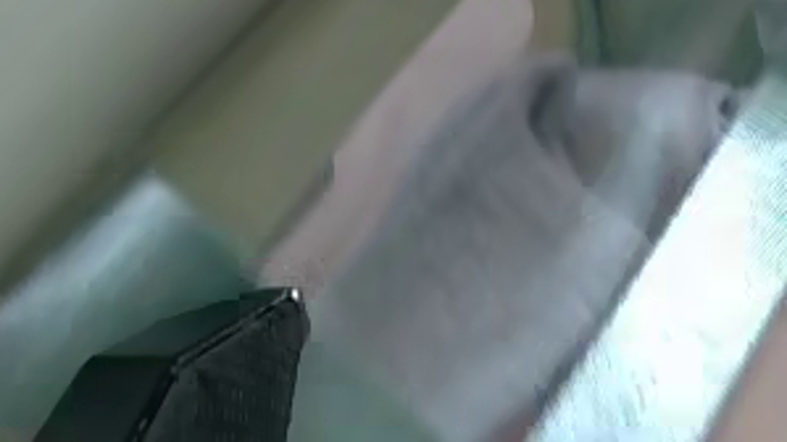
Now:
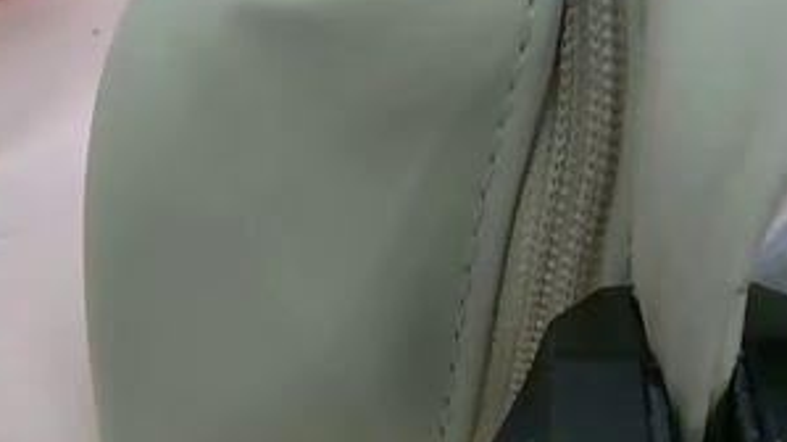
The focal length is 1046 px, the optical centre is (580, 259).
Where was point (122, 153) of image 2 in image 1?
out of view
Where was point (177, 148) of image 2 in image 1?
out of view
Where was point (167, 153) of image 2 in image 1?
out of view
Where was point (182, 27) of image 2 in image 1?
out of view
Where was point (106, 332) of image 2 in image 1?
out of view
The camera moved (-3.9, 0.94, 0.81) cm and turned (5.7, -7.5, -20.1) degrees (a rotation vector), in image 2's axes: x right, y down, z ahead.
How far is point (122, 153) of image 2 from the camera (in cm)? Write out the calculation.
Same point in image 1: out of view, so can't triangulate
Depth by eye ≈ 11.1 cm
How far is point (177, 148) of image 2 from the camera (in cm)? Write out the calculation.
Same point in image 1: out of view, so can't triangulate
Depth by eye ≈ 10.8 cm
